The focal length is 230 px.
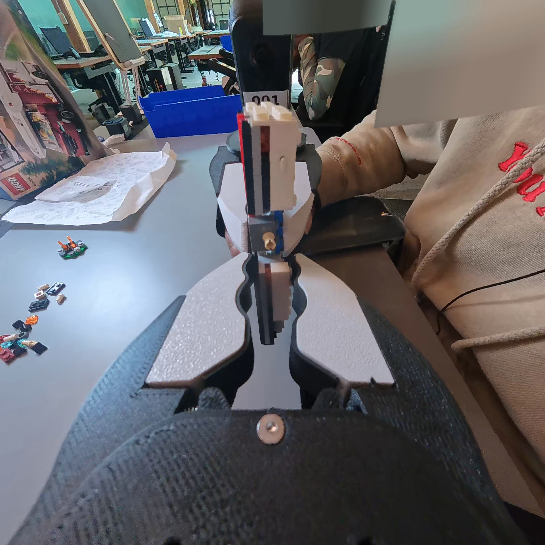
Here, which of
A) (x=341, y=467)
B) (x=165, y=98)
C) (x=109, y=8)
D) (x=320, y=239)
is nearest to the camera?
(x=341, y=467)

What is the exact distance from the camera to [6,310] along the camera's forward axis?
0.845ft

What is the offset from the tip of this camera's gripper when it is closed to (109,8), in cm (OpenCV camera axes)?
(-61.2, -98.2, 71.3)

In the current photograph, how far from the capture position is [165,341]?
7.4 cm

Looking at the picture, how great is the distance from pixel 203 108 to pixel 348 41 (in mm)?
630

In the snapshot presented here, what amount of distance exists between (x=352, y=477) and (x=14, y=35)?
2.340 ft

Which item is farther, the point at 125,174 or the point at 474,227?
the point at 125,174

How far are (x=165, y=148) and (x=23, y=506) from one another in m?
0.54

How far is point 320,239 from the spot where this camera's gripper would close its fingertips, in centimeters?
16.9

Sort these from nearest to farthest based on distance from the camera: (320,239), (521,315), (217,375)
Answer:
(217,375) → (521,315) → (320,239)

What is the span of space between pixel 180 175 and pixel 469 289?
502 millimetres

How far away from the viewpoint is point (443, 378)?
19.1 centimetres

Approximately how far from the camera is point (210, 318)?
83mm

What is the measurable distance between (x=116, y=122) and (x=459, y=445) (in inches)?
38.17

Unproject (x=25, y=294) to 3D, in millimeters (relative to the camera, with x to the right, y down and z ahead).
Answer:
(-296, 26, 273)

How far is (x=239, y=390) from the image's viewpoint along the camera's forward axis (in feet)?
0.63

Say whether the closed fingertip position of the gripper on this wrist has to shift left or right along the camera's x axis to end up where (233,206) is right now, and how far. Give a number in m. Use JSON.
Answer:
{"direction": "left", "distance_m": 0.026}

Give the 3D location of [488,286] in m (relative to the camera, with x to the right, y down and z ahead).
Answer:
(0.155, 0.010, 0.165)

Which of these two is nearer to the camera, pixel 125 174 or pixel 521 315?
pixel 521 315

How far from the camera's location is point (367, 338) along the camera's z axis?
0.249 feet

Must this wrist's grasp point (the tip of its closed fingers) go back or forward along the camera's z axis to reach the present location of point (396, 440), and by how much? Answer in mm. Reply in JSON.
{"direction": "back", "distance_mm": 96}

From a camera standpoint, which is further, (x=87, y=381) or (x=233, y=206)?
(x=87, y=381)

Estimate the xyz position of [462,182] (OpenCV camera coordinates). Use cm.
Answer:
(17.1, -8.1, 20.5)

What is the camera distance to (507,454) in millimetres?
157

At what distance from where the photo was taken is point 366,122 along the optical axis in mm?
341

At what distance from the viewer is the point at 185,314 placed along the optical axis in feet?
0.28

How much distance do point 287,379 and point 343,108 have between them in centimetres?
118.3
